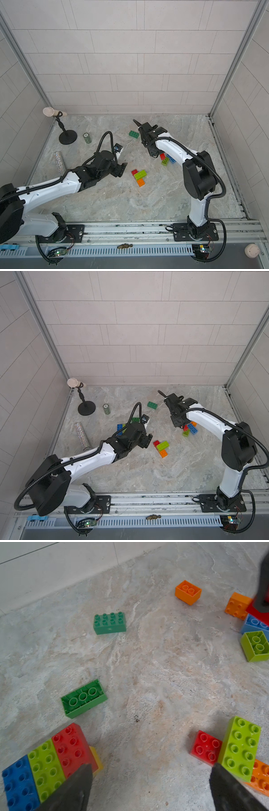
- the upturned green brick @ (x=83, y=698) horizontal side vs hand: left
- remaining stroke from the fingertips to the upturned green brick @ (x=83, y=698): 141 millimetres
